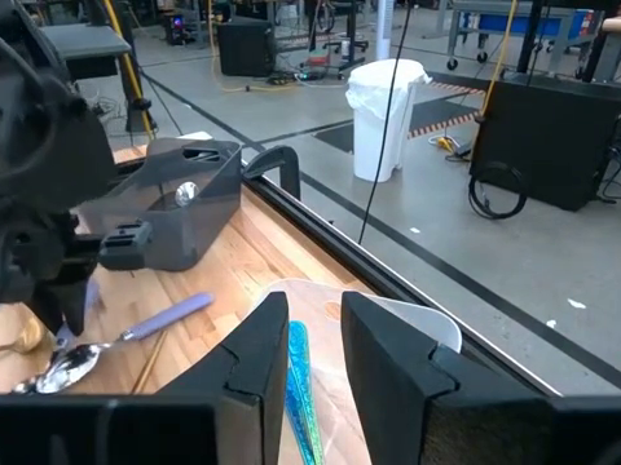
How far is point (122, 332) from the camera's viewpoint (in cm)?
38.0

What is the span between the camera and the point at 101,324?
389 mm

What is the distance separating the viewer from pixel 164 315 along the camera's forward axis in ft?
1.288

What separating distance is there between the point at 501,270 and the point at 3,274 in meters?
1.794

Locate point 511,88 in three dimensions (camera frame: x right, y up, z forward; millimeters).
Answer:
(943, 680, 2034)

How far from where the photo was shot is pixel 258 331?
7.9 cm

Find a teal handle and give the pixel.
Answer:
(299, 380)

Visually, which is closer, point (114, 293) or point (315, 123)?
point (114, 293)

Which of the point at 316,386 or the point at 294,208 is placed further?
the point at 294,208

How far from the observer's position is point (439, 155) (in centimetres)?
273.7

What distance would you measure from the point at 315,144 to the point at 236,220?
2.439 meters

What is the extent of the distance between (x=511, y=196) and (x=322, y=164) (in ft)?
3.495

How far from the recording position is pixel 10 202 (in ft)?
0.790

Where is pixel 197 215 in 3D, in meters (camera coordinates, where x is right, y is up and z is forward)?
(-0.127, 0.020, 0.460)

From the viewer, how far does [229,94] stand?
13.047ft

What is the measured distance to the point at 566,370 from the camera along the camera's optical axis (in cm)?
133.8

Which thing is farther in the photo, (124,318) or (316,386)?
(124,318)

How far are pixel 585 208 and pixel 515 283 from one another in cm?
80.3
